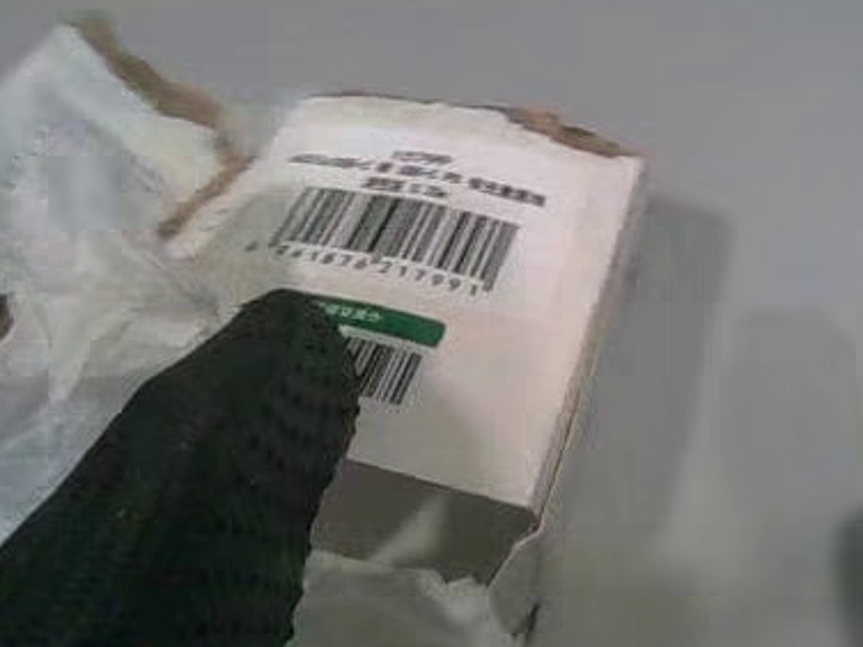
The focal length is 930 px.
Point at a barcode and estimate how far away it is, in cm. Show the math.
Location: (382, 225)
Opposite edges: (287, 211), (505, 255)
Size in pixels = √((505 − 287)² + (255 − 211)²) = 222 px
Real size ≈ 3.4 cm
Depth = focal length × real size / size in pixels = 930 × 3.4 / 222 = 14.2 cm
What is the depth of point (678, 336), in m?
0.147
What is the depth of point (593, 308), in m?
0.133
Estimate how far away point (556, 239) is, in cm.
13.6
